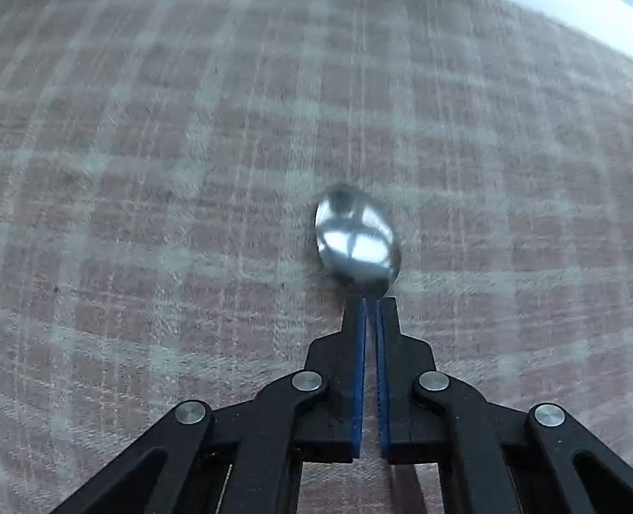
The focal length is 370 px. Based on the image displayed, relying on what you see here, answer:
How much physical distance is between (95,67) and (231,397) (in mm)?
179

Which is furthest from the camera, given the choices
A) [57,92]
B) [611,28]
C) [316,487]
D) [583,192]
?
[611,28]

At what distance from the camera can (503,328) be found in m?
0.154

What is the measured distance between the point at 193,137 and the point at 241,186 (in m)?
0.034

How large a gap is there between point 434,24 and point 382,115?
9.2 cm

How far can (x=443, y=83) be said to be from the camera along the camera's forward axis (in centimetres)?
18.4

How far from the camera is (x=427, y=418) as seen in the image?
0.072 meters

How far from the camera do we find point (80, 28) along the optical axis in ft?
0.541

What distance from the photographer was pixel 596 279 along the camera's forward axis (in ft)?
0.546

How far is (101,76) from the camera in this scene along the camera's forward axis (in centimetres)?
15.9

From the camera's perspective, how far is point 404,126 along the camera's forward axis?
0.173 meters

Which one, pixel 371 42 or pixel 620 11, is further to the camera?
pixel 620 11

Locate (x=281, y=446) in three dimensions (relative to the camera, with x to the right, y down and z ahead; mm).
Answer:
(-8, 36, 64)

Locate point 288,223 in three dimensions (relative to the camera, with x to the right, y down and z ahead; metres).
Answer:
(-0.011, -0.014, 0.154)

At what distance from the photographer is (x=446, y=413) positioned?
2.73 inches

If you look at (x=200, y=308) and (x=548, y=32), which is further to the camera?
(x=548, y=32)

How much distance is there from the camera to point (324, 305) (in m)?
0.148

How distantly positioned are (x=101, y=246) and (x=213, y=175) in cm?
5.9

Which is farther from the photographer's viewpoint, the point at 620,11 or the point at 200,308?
the point at 620,11

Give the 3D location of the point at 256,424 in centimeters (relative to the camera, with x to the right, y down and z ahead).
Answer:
(-1.3, 3.4, 7.0)

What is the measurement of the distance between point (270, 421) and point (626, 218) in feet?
0.796

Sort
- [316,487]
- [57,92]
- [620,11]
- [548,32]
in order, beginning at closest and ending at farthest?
1. [316,487]
2. [57,92]
3. [548,32]
4. [620,11]

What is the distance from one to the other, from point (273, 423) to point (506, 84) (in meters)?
0.224
